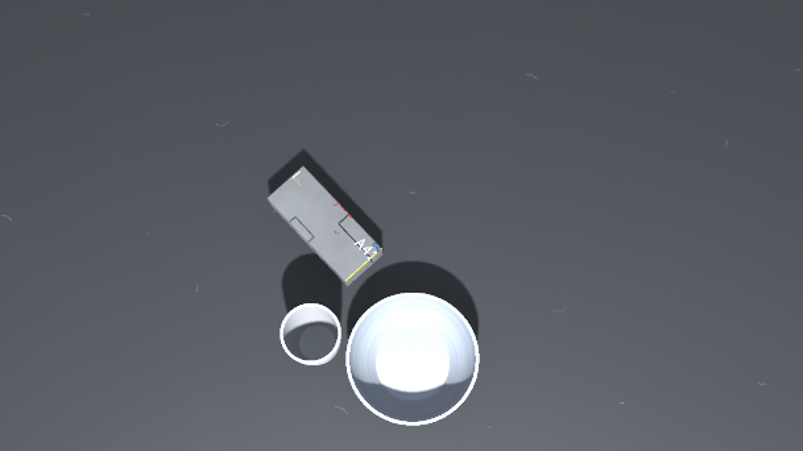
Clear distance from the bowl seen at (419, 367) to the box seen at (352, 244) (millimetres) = 37
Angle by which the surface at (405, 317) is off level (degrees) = 56
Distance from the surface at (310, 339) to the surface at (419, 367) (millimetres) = 99
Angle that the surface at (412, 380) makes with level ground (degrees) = 0
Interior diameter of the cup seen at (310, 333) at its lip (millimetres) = 45
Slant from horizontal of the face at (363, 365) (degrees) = 59
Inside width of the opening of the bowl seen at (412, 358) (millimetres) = 106
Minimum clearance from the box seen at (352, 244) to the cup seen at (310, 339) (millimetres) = 35
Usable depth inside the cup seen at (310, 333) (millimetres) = 65
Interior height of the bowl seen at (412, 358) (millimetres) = 42
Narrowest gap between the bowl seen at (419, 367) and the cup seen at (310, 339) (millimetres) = 6
